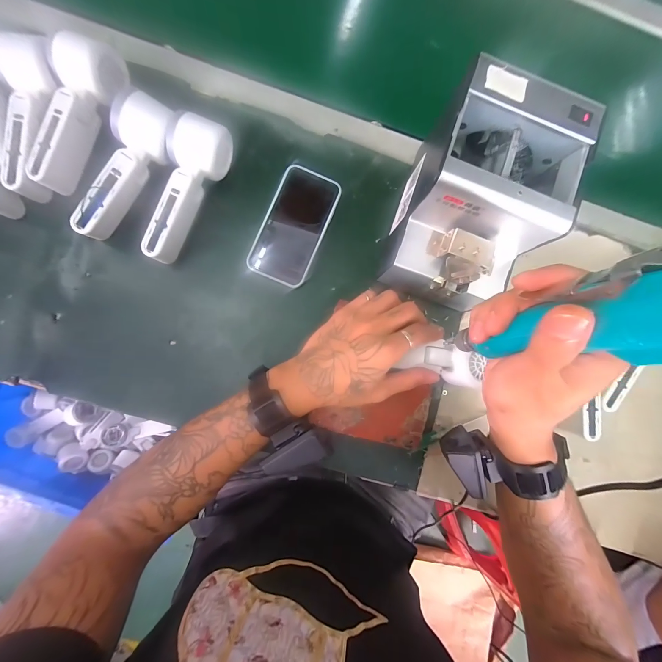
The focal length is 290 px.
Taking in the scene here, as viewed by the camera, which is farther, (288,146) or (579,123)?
(288,146)

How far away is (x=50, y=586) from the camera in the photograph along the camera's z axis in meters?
0.215

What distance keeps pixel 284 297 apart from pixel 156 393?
0.192 m

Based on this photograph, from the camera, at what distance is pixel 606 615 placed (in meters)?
0.242

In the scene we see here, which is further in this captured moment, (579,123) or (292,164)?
(292,164)

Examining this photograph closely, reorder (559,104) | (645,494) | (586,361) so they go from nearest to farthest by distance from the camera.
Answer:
(586,361) < (559,104) < (645,494)

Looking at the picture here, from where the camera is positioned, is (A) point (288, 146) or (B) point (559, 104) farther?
(A) point (288, 146)

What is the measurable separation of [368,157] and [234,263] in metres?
0.220

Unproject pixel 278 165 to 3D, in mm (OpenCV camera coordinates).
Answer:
(-66, -209, 369)

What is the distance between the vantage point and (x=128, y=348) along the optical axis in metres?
0.343

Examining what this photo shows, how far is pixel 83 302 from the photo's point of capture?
1.100 feet

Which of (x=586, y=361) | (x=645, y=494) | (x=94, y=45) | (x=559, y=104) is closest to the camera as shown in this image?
(x=586, y=361)

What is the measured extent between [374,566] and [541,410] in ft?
1.155

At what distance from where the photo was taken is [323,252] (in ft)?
1.196

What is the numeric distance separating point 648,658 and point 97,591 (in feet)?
2.376

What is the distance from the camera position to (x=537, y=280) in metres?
0.181

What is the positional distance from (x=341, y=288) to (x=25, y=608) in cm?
37.3

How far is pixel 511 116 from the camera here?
25.7cm

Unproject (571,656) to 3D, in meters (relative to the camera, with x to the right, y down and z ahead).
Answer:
(0.199, 0.270, 0.243)

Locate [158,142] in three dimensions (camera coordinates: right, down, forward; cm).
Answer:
(-18.2, -19.9, 31.1)

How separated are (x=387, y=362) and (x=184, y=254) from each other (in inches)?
10.78

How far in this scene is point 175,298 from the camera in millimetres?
357

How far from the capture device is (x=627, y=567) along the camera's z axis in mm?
510
